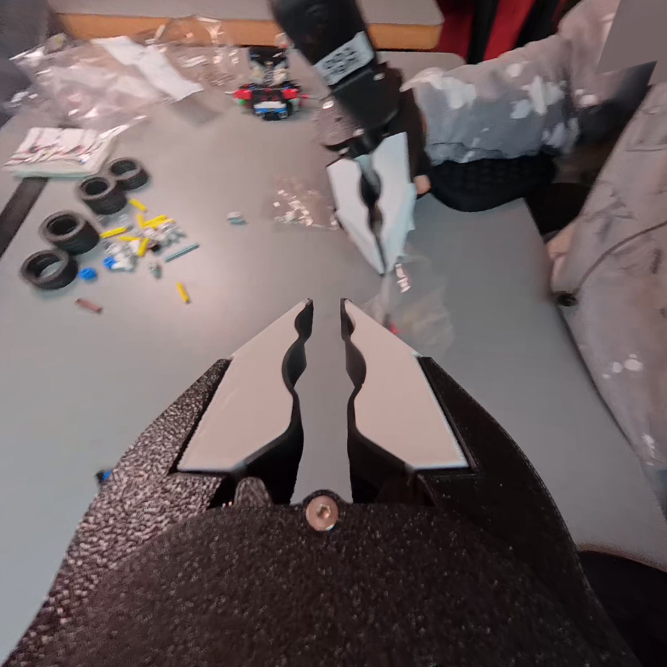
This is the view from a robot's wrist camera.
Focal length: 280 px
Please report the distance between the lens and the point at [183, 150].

14.5 inches

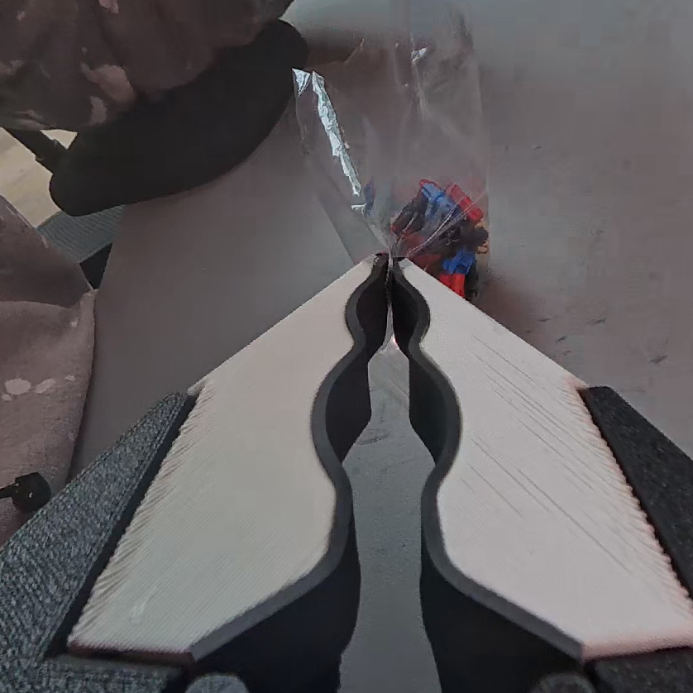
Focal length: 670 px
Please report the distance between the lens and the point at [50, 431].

10.9 inches

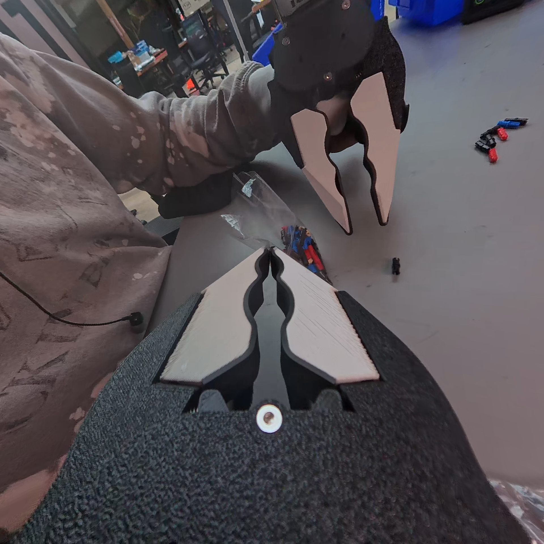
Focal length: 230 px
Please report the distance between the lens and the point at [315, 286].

3.9 inches

